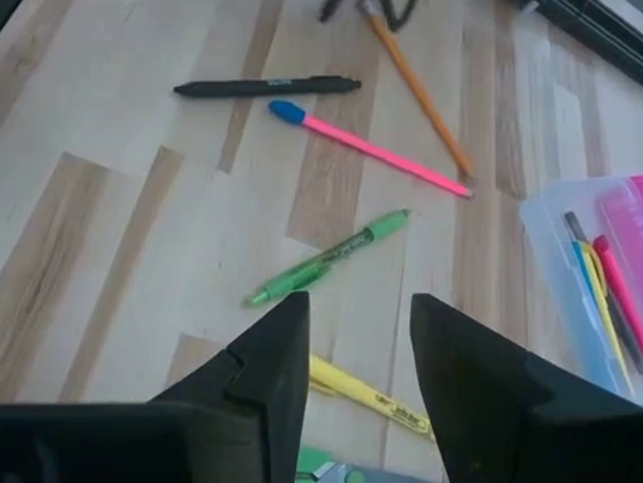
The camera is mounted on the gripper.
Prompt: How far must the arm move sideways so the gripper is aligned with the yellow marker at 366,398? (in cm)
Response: 1.7 centimetres right, approximately.

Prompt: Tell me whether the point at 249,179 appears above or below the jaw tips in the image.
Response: In the image, the point at 249,179 is above the jaw tips.

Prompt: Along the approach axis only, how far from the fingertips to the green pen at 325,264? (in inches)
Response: 6.6 inches or so.

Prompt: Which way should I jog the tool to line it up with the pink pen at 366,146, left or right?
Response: Confirmed: right.

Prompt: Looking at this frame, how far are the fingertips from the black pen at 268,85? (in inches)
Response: It's 9.4 inches.

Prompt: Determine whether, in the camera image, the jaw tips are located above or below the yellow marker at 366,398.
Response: In the camera image, the jaw tips are above the yellow marker at 366,398.

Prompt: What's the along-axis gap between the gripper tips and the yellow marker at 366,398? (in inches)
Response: 4.8 inches forward.

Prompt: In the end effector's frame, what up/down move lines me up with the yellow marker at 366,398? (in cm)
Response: Move the gripper 12.9 centimetres down.

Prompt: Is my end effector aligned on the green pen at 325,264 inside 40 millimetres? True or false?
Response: false

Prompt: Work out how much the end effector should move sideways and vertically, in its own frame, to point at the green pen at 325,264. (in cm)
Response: The alignment correction needed for the green pen at 325,264 in the gripper's own frame is 0.7 centimetres left and 6.4 centimetres down.

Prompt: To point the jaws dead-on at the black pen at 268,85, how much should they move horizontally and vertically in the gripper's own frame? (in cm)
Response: It's 4.5 centimetres left and 3.9 centimetres up in the gripper's frame.

